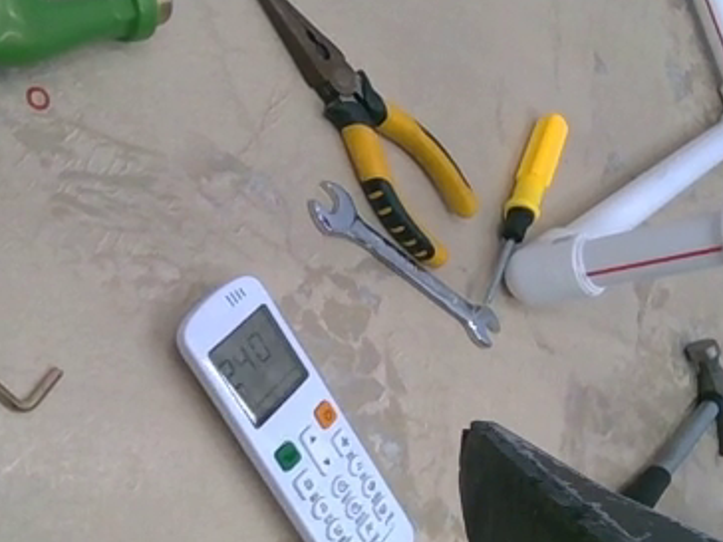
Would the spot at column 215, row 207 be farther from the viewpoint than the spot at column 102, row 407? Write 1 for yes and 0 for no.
1
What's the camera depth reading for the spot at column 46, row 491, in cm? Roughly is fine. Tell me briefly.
Estimated at 28cm.
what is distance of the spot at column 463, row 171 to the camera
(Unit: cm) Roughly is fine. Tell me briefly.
Looks like 48cm.
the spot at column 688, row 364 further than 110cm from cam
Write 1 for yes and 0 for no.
0
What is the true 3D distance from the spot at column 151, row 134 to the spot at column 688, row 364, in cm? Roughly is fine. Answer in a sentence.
My estimate is 43cm.
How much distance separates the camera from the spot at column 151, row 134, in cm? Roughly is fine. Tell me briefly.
Close to 34cm.
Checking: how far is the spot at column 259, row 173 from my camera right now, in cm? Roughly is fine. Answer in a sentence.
The camera is 38cm from the spot at column 259, row 173.
